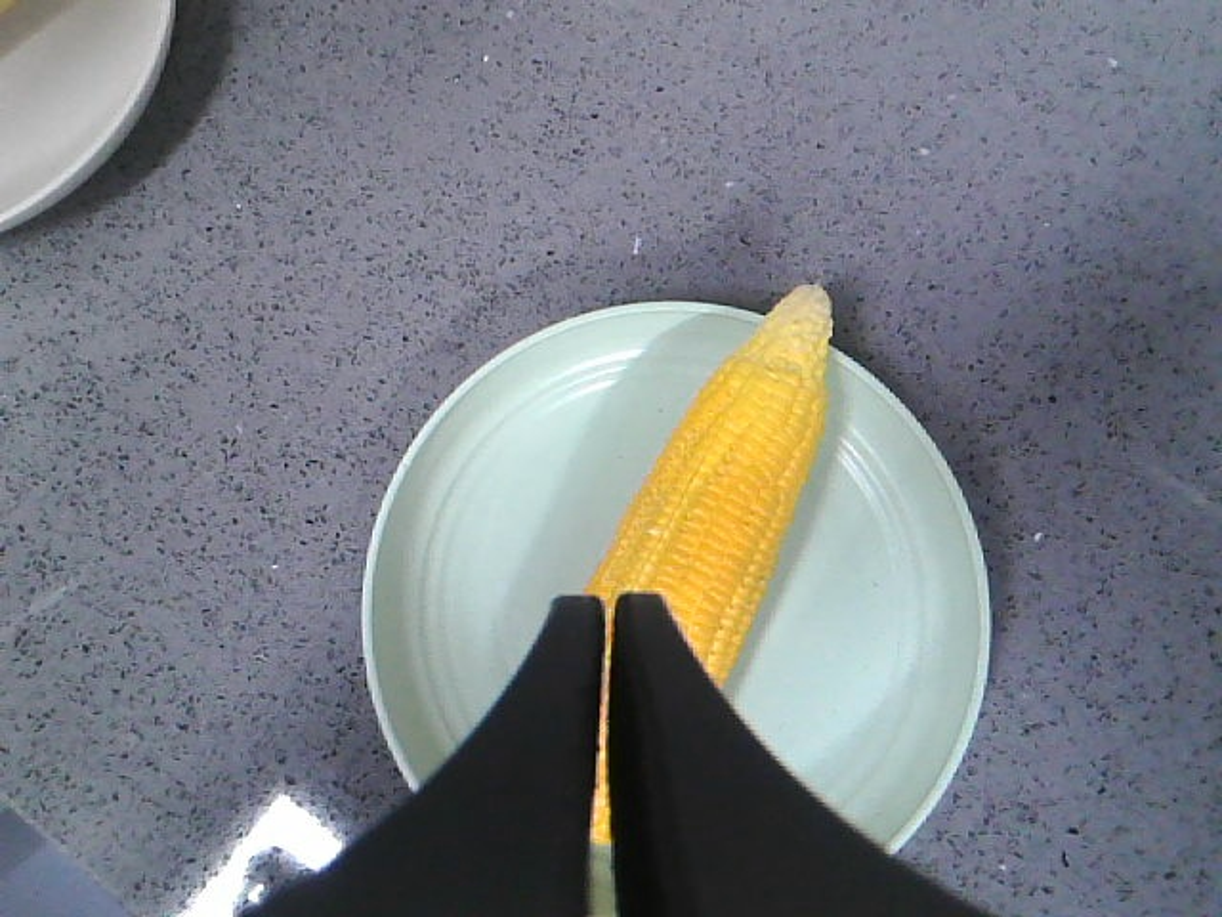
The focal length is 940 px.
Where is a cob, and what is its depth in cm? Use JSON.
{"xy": [736, 470], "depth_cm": 28.0}
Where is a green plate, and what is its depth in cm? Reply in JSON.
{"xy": [478, 553], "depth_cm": 31.8}
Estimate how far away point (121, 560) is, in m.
0.33
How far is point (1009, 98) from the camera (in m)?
0.37
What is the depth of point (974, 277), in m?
0.35
